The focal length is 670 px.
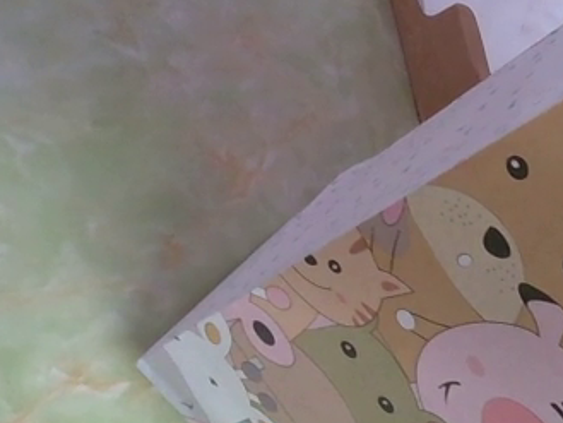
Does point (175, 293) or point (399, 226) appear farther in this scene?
point (175, 293)

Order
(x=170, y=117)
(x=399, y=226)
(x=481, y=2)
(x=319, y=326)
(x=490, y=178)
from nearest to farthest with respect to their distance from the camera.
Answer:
(x=490, y=178), (x=399, y=226), (x=319, y=326), (x=170, y=117), (x=481, y=2)

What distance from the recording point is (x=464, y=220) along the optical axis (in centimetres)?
12.5

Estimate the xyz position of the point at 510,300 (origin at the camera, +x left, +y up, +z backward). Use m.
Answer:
(-0.043, -0.017, -0.123)

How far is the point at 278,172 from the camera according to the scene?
34.1 centimetres

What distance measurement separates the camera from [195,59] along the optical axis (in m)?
0.33

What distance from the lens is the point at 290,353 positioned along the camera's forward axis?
19.7 cm

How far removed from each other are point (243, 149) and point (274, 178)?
0.02 m

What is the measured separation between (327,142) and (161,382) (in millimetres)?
154

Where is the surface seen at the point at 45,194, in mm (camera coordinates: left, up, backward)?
(92, 6, -282)

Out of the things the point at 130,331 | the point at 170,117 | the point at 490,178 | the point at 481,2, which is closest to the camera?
the point at 490,178

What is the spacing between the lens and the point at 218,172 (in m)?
0.32

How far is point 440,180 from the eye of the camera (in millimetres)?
126

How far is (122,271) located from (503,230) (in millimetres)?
203

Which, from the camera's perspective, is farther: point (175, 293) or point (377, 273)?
point (175, 293)

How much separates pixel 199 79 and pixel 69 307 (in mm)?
122

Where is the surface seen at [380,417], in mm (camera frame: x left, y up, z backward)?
(-27, -55, -177)

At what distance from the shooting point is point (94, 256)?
0.938ft

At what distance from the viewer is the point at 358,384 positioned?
17.7cm

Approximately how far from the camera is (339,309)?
0.17 m

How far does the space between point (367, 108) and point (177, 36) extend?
0.371 ft
